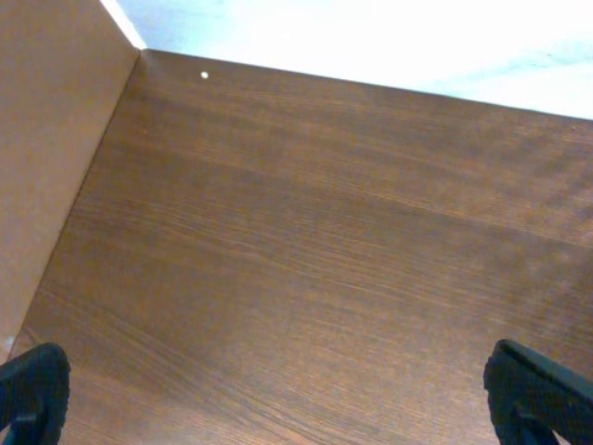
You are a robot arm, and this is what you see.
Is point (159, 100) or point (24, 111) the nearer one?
point (24, 111)

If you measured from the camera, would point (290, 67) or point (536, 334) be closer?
point (536, 334)

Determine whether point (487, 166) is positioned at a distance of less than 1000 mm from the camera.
yes

